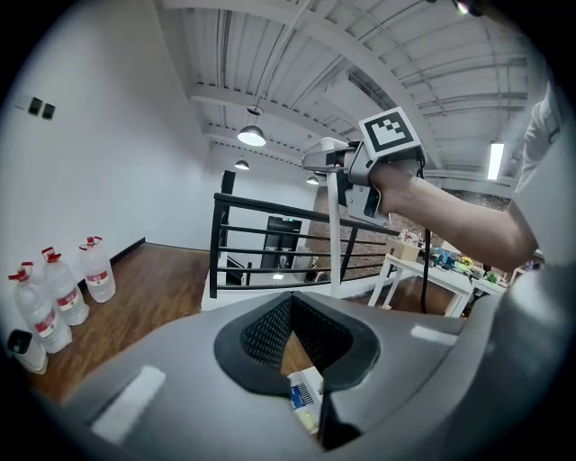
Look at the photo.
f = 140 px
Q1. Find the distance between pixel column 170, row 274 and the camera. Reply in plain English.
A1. The camera is 1.24 m from pixel column 170, row 274.

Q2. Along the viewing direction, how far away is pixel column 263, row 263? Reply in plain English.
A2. That's 7.07 m.

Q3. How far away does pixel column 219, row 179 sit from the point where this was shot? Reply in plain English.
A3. Pixel column 219, row 179 sits about 5.03 m away.

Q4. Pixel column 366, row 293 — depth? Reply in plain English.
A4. Approximately 1.74 m.

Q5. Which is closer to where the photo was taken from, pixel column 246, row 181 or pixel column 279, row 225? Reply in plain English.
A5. The closer one is pixel column 246, row 181.

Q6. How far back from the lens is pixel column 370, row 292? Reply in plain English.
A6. 1.80 m.

